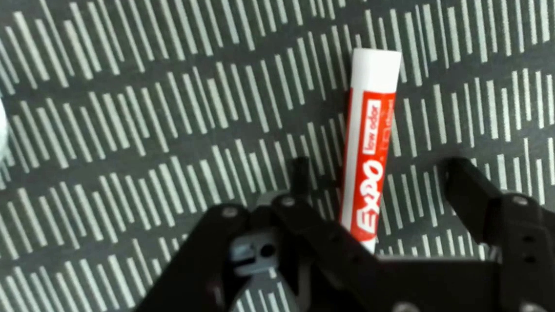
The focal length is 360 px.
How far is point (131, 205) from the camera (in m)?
0.15
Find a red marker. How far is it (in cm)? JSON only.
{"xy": [375, 62], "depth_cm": 13.3}
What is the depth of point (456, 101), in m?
0.16
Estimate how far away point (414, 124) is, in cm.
15.8
